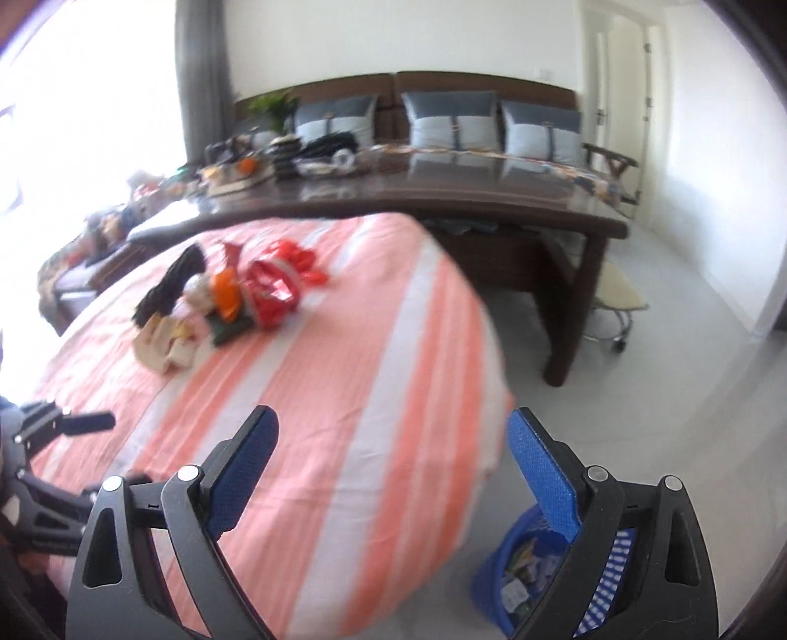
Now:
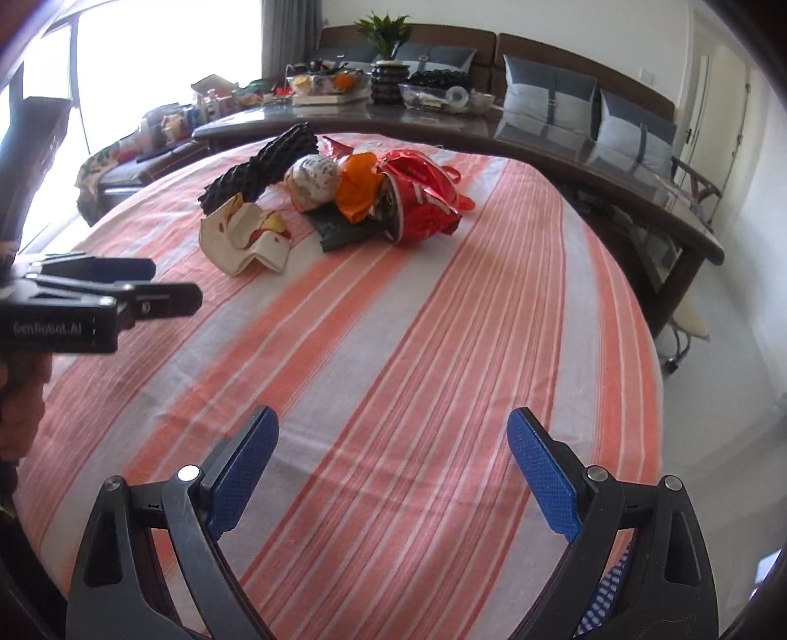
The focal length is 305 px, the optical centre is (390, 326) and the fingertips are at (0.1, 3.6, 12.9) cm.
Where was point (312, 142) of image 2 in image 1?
[198, 260]
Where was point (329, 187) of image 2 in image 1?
[210, 298]
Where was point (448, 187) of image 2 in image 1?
[289, 278]
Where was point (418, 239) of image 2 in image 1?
[275, 323]
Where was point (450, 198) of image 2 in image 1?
[293, 285]
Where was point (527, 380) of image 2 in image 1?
[334, 416]
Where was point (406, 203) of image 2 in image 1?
[256, 302]
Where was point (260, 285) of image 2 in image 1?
[178, 378]
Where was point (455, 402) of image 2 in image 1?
[287, 438]
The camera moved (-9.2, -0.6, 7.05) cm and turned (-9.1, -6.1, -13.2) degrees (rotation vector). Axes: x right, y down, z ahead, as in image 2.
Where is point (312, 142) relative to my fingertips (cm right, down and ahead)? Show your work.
Same point in image 1: (198, 260)
Lens distortion: too large to triangulate
Estimated depth ≈ 22.6 cm
Right of the camera ≈ -6.8 cm
Down from the camera ≈ -16.2 cm
From the fingertips = (right, down, depth) - fingertips = (-6.8, -16.2, 22.6) - (0.1, 3.6, 12.9) = (-6.9, -19.8, 9.7) cm
Between the fingers? no
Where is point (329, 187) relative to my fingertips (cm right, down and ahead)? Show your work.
Same point in image 1: (210, 298)
Lens distortion: too large to triangulate
Estimated depth ≈ 20.0 cm
Right of the camera ≈ -4.4 cm
Down from the camera ≈ -10.0 cm
From the fingertips = (right, down, depth) - fingertips = (-4.4, -10.0, 20.0) - (0.1, 3.6, 12.9) = (-4.5, -13.6, 7.1) cm
Between the fingers? no
